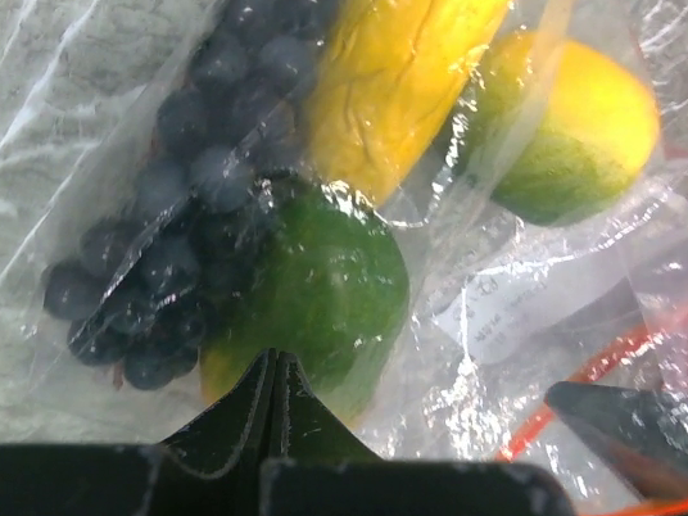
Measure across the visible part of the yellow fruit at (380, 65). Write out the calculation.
Actual size: about 4.2 cm
Endpoints: (331, 38), (452, 104)
Apparent size = sqrt((452 - 331)^2 + (104 - 38)^2) = 138 px
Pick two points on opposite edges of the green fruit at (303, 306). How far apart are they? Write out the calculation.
Actual size: about 4.9 cm
Endpoints: (254, 286), (391, 344)
Apparent size = sqrt((391 - 254)^2 + (344 - 286)^2) = 149 px
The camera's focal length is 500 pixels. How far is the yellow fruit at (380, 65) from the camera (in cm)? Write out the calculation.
Distance = focal length * actual size / apparent size = 500 * 4.2 / 138 = 15.2 cm
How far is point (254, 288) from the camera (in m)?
0.157
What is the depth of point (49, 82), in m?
0.147
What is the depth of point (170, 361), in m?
0.166
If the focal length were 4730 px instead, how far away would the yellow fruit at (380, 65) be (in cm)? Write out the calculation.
Distance = focal length * actual size / apparent size = 4730 * 4.2 / 138 = 144.0 cm
